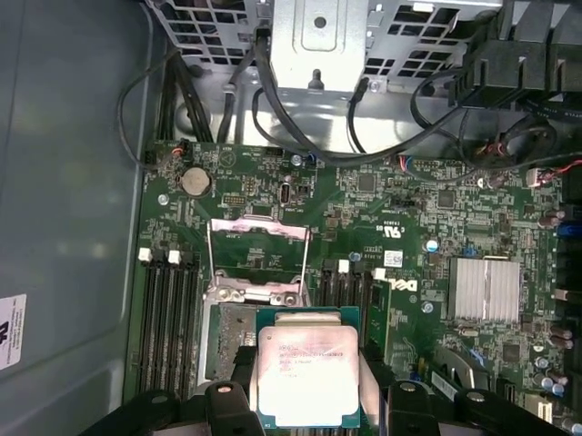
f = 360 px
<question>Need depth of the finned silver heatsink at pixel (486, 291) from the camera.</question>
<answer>24.6 cm</answer>
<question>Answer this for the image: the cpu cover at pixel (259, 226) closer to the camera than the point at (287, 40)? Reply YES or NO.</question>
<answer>NO</answer>
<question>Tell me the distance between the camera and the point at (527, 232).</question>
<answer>25.7 cm</answer>
